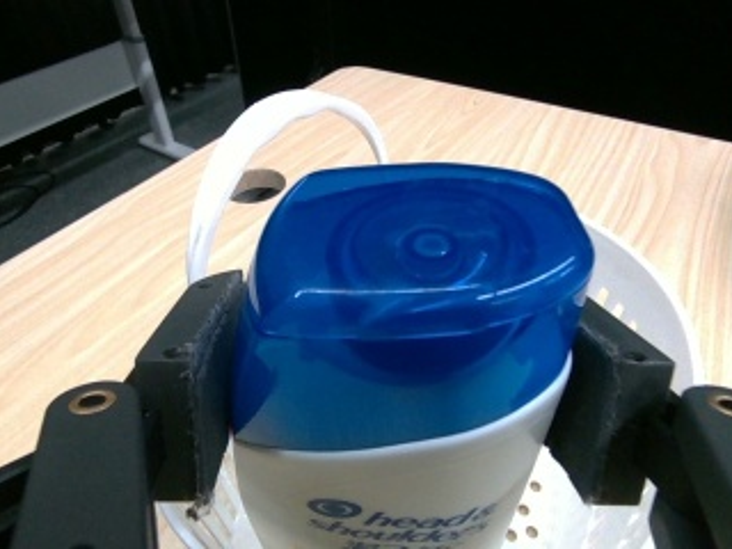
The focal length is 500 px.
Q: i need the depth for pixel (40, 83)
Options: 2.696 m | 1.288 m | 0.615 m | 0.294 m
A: 1.288 m
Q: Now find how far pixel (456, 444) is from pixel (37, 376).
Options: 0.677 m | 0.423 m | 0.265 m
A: 0.265 m
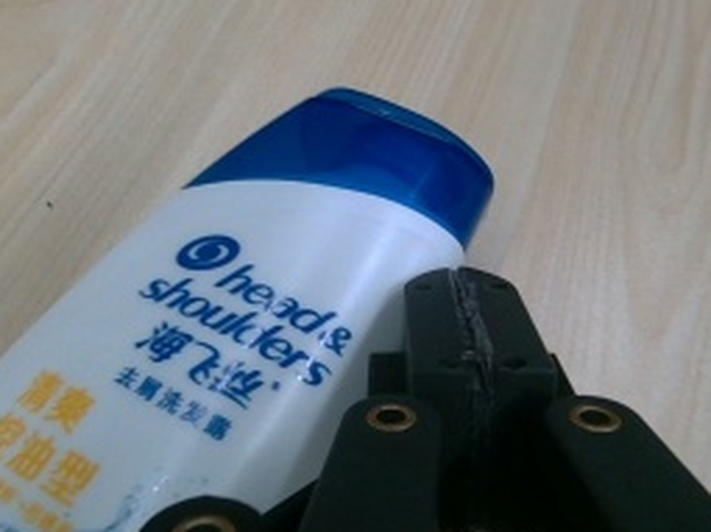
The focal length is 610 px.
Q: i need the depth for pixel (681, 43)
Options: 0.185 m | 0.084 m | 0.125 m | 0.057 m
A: 0.185 m
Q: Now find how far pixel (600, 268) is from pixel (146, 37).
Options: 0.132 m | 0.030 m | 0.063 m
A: 0.132 m
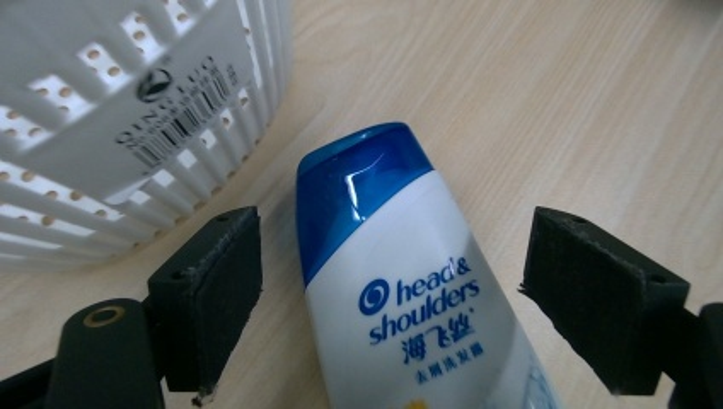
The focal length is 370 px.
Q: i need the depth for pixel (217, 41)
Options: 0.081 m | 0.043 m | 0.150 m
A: 0.081 m
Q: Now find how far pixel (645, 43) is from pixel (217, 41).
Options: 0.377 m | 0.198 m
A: 0.198 m
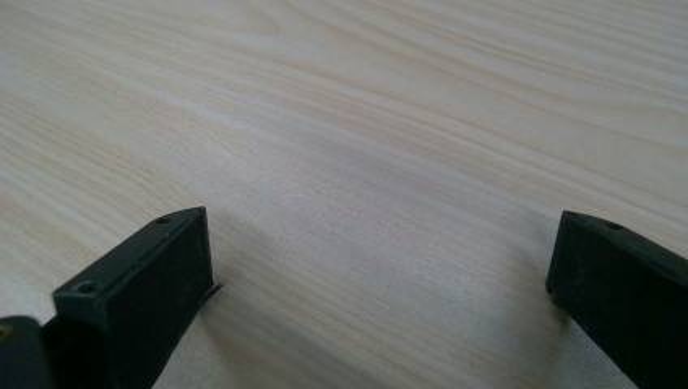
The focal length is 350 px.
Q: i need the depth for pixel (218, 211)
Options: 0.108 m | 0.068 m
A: 0.108 m
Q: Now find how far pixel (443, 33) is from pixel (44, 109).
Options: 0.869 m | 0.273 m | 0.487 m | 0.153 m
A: 0.153 m
